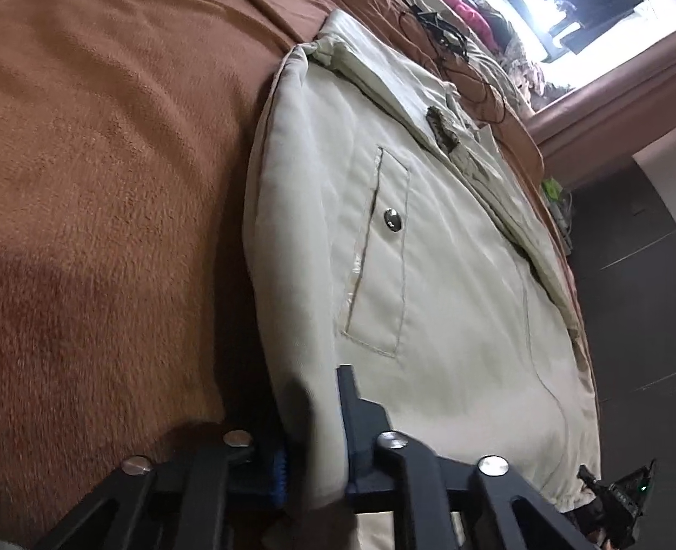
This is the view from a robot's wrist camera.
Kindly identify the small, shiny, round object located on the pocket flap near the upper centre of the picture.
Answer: A metal snap button
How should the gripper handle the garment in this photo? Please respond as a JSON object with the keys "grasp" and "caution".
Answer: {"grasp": "Pinch a fold of the fabric along its edge and lift gently.", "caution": "Avoid pulling hard on the seams or the snap button, and do not catch the bedding underneath."}
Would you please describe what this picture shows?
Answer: A black gripper is positioned at the edge of a cream-coloured garment spread out on a brown, fuzzy covering, with a dark tiled floor visible to the right.
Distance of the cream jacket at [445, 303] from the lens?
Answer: ~19.8 centimetres
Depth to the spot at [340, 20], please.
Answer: ~37.2 centimetres
